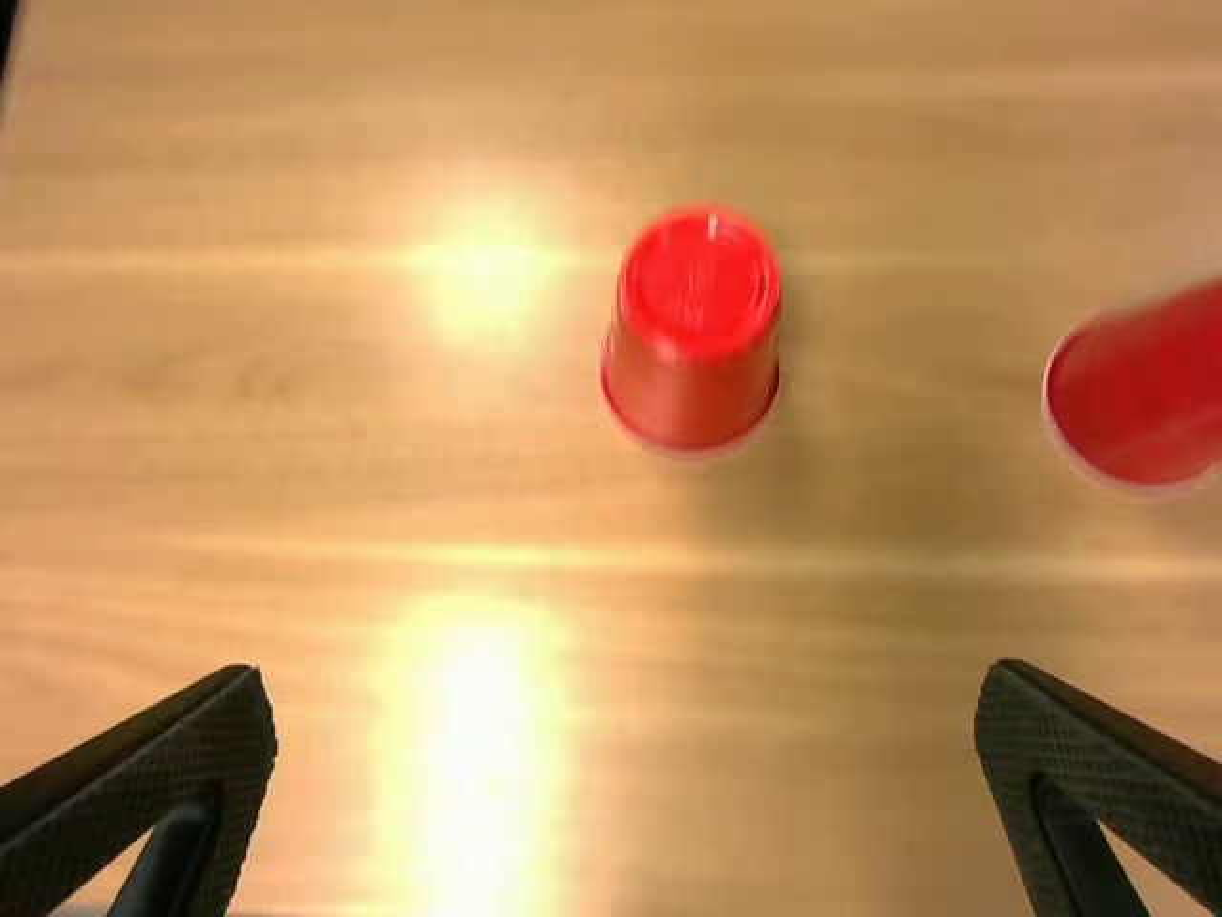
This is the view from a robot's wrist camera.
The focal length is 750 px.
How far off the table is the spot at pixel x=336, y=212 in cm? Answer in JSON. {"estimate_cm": 0.0}
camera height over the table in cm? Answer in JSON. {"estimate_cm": 38.1}
